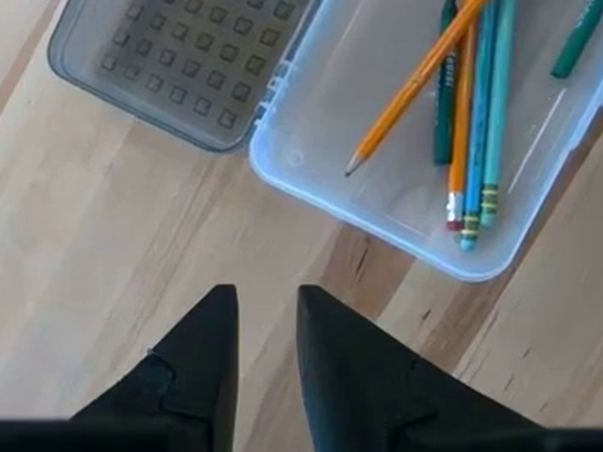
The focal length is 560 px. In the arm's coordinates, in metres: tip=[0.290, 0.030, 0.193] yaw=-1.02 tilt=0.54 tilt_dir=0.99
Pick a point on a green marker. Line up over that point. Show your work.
Green marker: at (583, 33)
Going straight down, the gripper lands at: (335, 303)
Offset right in the image ≈ 0.124 m
Offset up in the image ≈ 0.130 m
Image right, in the arm's axes = (cos(yaw), sin(yaw)) = (cos(-1.02), sin(-1.02)) = (0.523, -0.852)
Image up, in the arm's axes = (-sin(yaw), cos(yaw)) = (0.852, 0.523)
Move = offset right × image right + offset up × image up = 0.124 × (0.523, -0.852) + 0.130 × (0.852, 0.523) = (0.176, -0.038) m
New position = tip + move = (0.290, 0.030) + (0.176, -0.038) = (0.466, -0.008) m
Length of the move = √(0.176² + (-0.038)²) = 0.180 m
Lined up to begin with (within 0.02 m)? 0.180 ≥ 0.02, so no
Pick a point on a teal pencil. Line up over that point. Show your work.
Teal pencil: at (506, 19)
Going straight down, the gripper lands at: (335, 303)
Offset right in the image ≈ 0.089 m
Offset up in the image ≈ 0.140 m
Image right, in the arm's axes = (cos(yaw), sin(yaw)) = (cos(-1.02), sin(-1.02)) = (0.523, -0.852)
Image up, in the arm's axes = (-sin(yaw), cos(yaw)) = (0.852, 0.523)
Move = offset right × image right + offset up × image up = 0.089 × (0.523, -0.852) + 0.140 × (0.852, 0.523) = (0.166, -0.003) m
New position = tip + move = (0.290, 0.030) + (0.166, -0.003) = (0.456, 0.027) m
Length of the move = √(0.166² + (-0.003)²) = 0.166 m
Lined up to begin with (within 0.02 m)? 0.166 ≥ 0.02, so no
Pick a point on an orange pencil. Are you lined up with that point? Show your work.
Orange pencil: at (453, 35)
Going straight down, the gripper lands at: (335, 303)
Offset right in the image ≈ 0.063 m
Offset up in the image ≈ 0.134 m
Image right, in the arm's axes = (cos(yaw), sin(yaw)) = (cos(-1.02), sin(-1.02)) = (0.523, -0.852)
Image up, in the arm's axes = (-sin(yaw), cos(yaw)) = (0.852, 0.523)
Move = offset right × image right + offset up × image up = 0.063 × (0.523, -0.852) + 0.134 × (0.852, 0.523) = (0.147, 0.016) m
New position = tip + move = (0.290, 0.030) + (0.147, 0.016) = (0.437, 0.046) m
Length of the move = √(0.147² + 0.016²) = 0.148 m
Lined up (within 0.02 m)? 0.148 ≥ 0.02, so no
